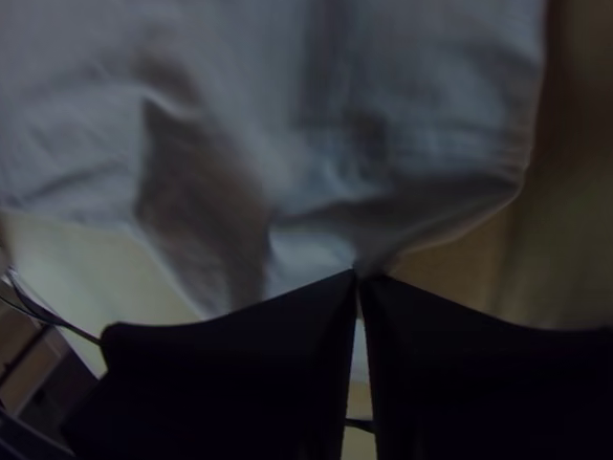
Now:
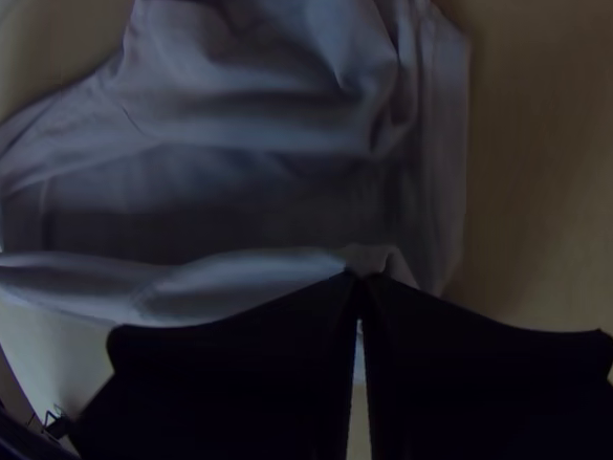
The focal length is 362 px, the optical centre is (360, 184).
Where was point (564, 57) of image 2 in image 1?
out of view
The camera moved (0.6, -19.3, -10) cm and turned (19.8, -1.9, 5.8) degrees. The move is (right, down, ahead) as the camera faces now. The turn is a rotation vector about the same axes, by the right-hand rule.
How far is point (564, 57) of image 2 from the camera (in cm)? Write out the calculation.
In image 1: out of view, so can't triangulate
Depth ≈ 16.7 cm
